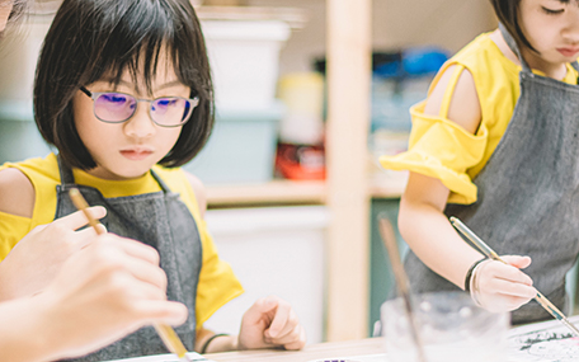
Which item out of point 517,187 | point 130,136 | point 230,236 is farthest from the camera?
point 230,236

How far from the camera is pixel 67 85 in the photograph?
1.10 metres

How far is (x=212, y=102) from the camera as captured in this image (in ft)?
4.02

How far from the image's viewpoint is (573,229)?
1328mm

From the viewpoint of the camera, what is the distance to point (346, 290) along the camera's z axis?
79.3 inches

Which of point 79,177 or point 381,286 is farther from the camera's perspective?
point 381,286

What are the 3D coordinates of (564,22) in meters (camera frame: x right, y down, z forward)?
(0.35, -0.20, 1.19)

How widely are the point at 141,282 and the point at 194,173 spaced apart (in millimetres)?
1319

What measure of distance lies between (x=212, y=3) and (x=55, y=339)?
1.75m

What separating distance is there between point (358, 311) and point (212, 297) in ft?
2.80

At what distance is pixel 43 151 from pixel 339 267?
0.69m

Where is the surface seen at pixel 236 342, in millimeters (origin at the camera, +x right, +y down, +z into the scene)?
(-64, 195, 1085)

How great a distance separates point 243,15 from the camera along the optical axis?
1.88m

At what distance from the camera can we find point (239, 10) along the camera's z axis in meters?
1.91

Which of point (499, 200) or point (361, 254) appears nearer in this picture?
point (499, 200)

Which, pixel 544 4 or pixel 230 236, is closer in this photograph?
pixel 544 4

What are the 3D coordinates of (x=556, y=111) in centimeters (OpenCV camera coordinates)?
(37, -10, 128)

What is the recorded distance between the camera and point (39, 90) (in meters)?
1.15

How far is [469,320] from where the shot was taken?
1.97 ft

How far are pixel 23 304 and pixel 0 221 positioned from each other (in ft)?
1.75

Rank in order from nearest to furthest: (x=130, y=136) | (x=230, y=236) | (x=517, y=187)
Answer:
(x=130, y=136) < (x=517, y=187) < (x=230, y=236)

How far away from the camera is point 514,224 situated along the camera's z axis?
128 centimetres

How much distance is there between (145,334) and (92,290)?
0.56 metres
